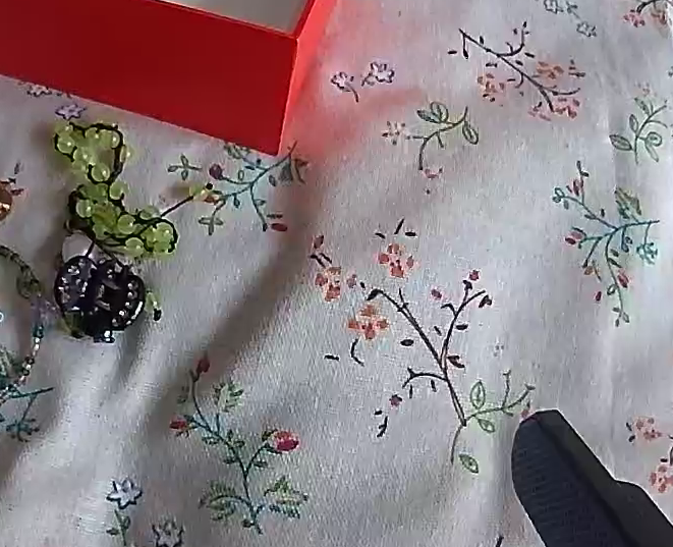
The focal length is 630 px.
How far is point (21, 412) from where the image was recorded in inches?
6.38

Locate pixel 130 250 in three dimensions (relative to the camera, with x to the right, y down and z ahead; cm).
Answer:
(-6.1, -0.7, 17.8)

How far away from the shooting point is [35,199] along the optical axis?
0.184 metres

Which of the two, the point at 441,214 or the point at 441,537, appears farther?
the point at 441,214

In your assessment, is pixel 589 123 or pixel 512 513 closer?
pixel 512 513

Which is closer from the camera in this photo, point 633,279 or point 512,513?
point 512,513

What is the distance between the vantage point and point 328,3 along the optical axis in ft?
0.664

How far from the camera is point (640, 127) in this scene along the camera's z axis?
23.0cm

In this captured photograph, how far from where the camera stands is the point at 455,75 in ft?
0.750

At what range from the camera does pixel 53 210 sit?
0.605ft

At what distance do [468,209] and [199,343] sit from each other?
0.314 feet

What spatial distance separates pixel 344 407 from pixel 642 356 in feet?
0.350

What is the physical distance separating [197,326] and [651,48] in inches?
9.11

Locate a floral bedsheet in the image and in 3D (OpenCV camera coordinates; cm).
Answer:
(580,264), at (8.4, -0.2, 20.4)

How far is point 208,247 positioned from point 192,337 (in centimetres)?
2.9

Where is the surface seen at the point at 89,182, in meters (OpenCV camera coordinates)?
(-0.077, -0.028, 0.184)

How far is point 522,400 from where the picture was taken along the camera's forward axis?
185mm

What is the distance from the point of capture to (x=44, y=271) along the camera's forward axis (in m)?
0.178
